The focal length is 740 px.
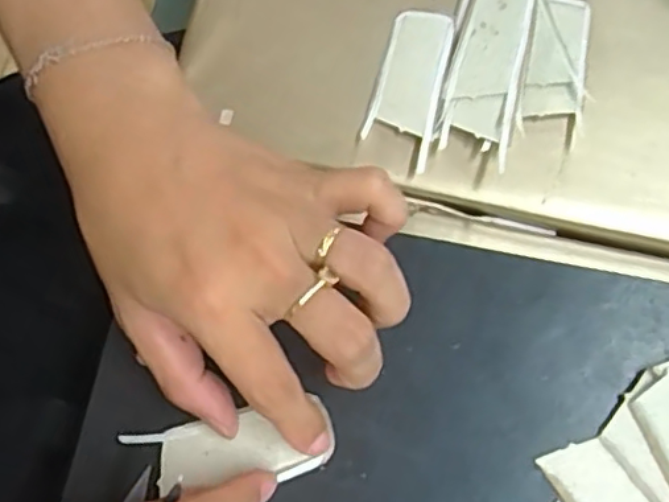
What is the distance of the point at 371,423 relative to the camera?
0.29 m

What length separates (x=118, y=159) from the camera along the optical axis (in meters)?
0.26

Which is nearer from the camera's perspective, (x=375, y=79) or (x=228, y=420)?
(x=228, y=420)

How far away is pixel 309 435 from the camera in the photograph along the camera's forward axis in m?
0.27

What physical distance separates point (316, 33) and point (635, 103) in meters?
0.15

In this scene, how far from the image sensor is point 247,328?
0.817 feet

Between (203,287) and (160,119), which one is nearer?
(203,287)

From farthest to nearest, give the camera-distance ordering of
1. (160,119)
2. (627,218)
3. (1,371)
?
(1,371), (627,218), (160,119)

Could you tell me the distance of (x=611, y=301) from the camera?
29.4cm

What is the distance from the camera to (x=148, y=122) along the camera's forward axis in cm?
26.6

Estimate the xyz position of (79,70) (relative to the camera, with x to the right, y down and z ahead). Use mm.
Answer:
(-89, -64, 267)

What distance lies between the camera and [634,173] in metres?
0.33

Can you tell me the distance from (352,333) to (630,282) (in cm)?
13.1

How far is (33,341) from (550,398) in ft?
0.83

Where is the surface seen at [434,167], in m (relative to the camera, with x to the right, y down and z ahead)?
(0.046, -0.038, 0.333)

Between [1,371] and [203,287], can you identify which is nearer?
[203,287]

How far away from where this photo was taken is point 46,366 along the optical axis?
0.38m

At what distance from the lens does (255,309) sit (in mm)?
250

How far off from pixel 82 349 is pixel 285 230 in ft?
0.62

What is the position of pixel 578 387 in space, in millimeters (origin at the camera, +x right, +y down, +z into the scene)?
(98, 55, 287)

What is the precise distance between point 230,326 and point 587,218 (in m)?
0.18

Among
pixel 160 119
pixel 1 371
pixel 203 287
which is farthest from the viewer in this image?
pixel 1 371

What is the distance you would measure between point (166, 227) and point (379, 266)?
7.2cm
